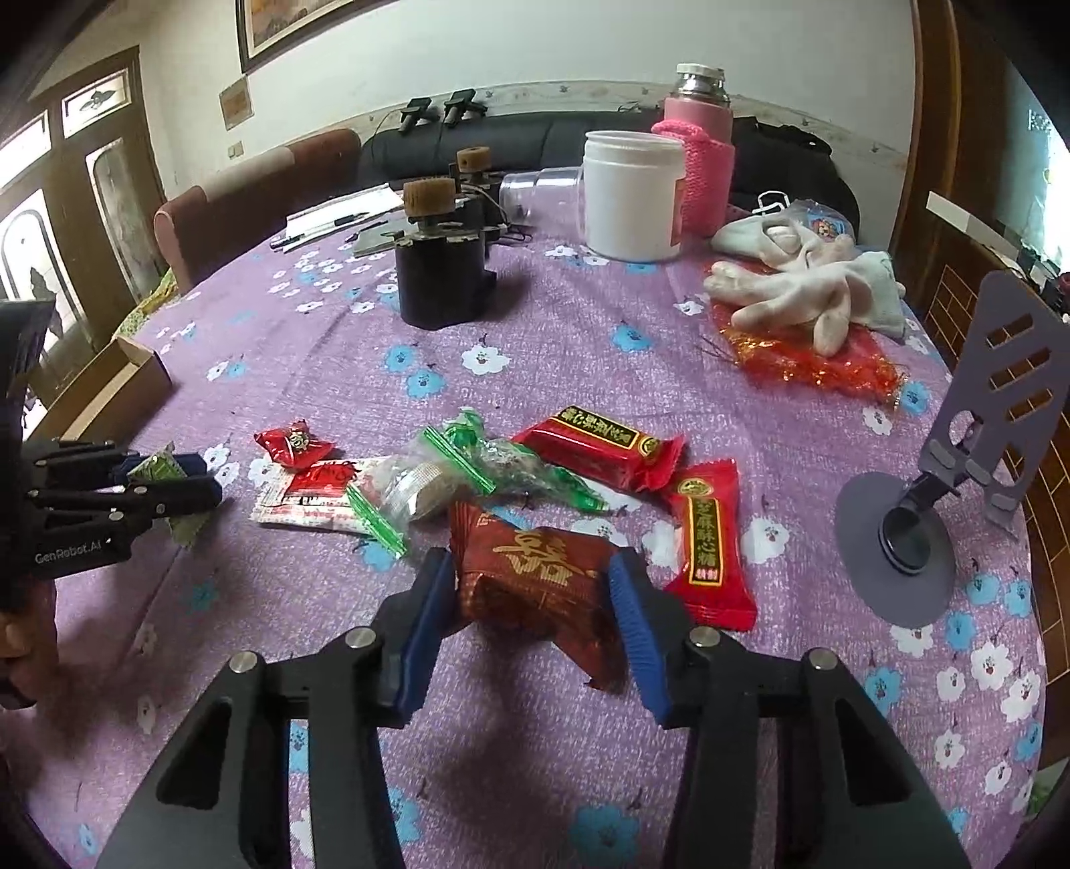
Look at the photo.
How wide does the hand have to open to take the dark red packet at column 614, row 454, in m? roughly 0.025 m
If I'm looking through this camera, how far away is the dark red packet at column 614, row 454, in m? roughly 0.151 m
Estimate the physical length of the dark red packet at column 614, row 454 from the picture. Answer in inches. roughly 2.3 in
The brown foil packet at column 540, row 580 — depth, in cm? roughly 10.8 cm
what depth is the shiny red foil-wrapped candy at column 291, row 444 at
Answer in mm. roughly 169 mm
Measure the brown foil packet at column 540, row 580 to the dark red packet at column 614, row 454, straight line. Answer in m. roughly 0.062 m
